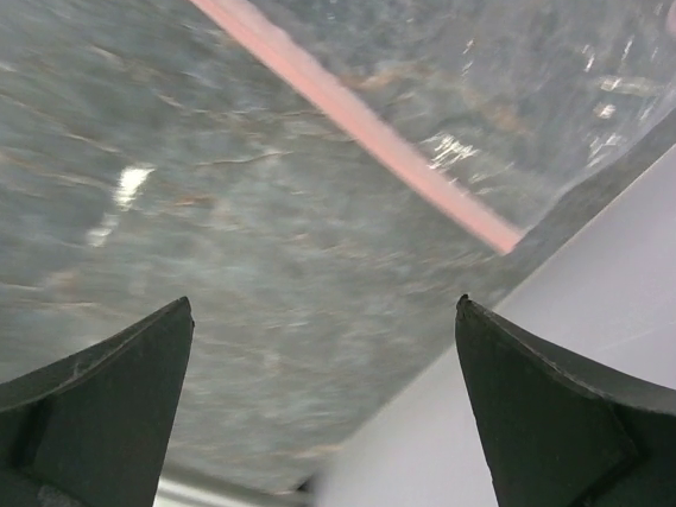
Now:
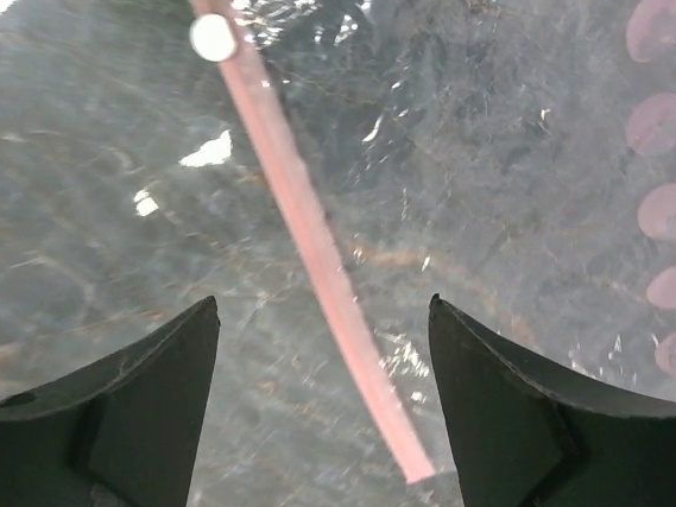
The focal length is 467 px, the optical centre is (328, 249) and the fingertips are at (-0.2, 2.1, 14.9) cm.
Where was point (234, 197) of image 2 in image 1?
[220, 64]
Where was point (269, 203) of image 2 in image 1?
[253, 61]
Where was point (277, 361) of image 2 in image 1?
[304, 212]
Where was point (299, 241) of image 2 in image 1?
[306, 91]
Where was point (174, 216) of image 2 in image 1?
[173, 100]
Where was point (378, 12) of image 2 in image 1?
out of view
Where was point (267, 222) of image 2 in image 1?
[256, 79]
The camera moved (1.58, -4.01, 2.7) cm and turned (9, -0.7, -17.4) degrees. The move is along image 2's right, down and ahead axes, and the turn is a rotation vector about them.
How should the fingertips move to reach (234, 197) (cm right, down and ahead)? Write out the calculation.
Match in image 1: (220, 64)
Lens distortion: small
Corrected for the turn = (220, 64) rotated by (-9, 0.7, 17.4) degrees = (278, 123)
Disparity in y = 123 - 197 = -74 px
Pixels from centre = 123 - 249 = -126 px
Depth = (focal length * move down - pixels from centre * move ahead) / disparity = (467 * (-4.01) - (-126) * 2.7) / (-74) = (-1872.67 - (-340.2)) / (-74) = -1532.47 / (-74) = 20.7 cm
Right of the camera = (x - centre x) * depth / focal length = (234 - 328) * 20.7 / 467 = -4.2 cm
Down from the camera = (y - centre y) * depth / focal length = (197 - 249) * 20.7 / 467 = -2.3 cm
Offset = (right, down, depth) - fingertips = (-4.2, -2.3, 20.7) - (-0.2, 2.1, 14.9) = (-4.0, -4.4, 5.8) cm
Between the fingers? no
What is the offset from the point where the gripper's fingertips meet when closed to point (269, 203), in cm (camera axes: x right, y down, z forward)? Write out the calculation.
Match in image 1: (253, 61)
Lens distortion: small
Corrected for the turn = (253, 61) rotated by (-9, 0.7, 17.4) degrees = (308, 129)
Disparity in y = 129 - 203 = -74 px
Pixels from centre = 129 - 249 = -120 px
Depth = (focal length * move down - pixels from centre * move ahead) / disparity = (467 * (-4.01) - (-120) * 2.7) / (-74) = (-1872.67 - (-324)) / (-74) = -1548.67 / (-74) = 20.9 cm
Right of the camera = (x - centre x) * depth / focal length = (269 - 328) * 20.9 / 467 = -2.6 cm
Down from the camera = (y - centre y) * depth / focal length = (203 - 249) * 20.9 / 467 = -2.1 cm
Offset = (right, down, depth) - fingertips = (-2.6, -2.1, 20.9) - (-0.2, 2.1, 14.9) = (-2.4, -4.2, 6.0) cm
Between the fingers? no
